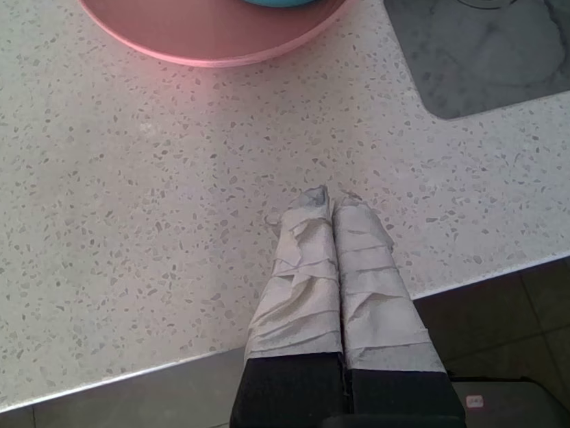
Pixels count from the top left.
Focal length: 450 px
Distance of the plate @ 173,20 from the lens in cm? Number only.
30.2
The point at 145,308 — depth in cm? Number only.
25.2
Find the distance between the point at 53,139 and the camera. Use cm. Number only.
28.4
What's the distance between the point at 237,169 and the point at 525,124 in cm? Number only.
18.1
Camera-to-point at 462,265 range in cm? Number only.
25.4
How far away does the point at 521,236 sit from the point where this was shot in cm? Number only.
25.7
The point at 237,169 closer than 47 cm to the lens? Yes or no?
Yes.
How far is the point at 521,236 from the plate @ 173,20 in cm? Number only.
26.1
